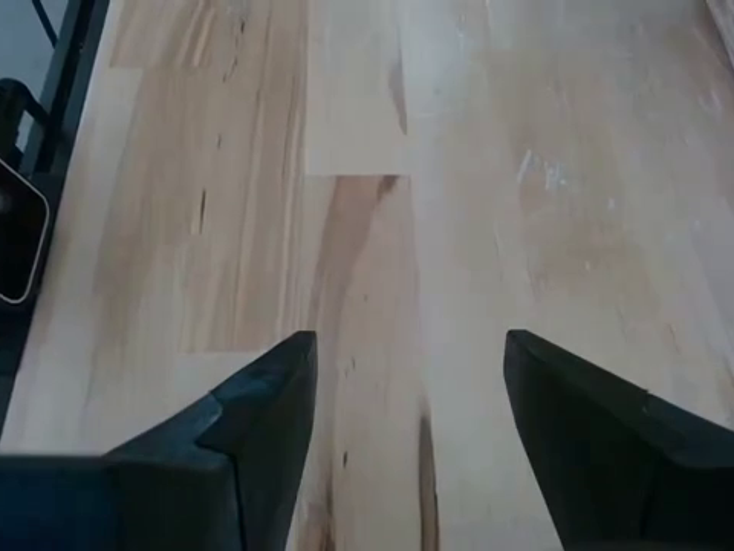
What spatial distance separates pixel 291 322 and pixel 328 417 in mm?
36

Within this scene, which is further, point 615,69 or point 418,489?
point 615,69

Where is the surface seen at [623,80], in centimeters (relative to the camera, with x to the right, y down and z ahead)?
(11.9, -9.1, 23.0)

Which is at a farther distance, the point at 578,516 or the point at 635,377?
the point at 635,377

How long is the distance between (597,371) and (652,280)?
0.126 metres

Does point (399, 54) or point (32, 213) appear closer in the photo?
point (32, 213)

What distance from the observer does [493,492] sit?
0.516 feet

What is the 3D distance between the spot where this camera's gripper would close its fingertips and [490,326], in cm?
7.8

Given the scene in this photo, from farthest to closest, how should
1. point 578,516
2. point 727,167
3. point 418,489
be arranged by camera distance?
point 727,167, point 418,489, point 578,516

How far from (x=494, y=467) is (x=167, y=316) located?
4.87 inches

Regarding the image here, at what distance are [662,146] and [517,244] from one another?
0.085m

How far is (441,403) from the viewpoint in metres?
0.168

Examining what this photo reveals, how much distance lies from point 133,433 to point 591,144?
0.211 metres

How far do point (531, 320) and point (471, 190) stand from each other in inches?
2.29

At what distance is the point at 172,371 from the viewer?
6.71 inches

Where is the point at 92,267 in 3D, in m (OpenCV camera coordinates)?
(-0.103, -0.003, 0.185)

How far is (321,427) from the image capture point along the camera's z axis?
16.4 centimetres

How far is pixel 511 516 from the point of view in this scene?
0.155m

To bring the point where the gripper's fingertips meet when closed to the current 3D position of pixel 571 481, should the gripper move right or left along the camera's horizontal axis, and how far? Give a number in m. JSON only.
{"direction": "right", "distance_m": 0.023}

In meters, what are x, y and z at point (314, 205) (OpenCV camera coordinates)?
(-0.021, -0.028, 0.198)

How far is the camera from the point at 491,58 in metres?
0.234

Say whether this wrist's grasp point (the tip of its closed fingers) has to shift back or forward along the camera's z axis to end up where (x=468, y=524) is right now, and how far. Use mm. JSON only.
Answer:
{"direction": "forward", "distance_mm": 44}

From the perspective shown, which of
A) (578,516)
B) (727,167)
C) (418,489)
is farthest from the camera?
(727,167)

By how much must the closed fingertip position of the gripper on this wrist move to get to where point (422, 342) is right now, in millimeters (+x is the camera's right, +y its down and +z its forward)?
(9, 5, 68)

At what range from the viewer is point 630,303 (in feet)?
0.606

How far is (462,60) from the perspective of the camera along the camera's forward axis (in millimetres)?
233

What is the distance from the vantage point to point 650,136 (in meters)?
0.217
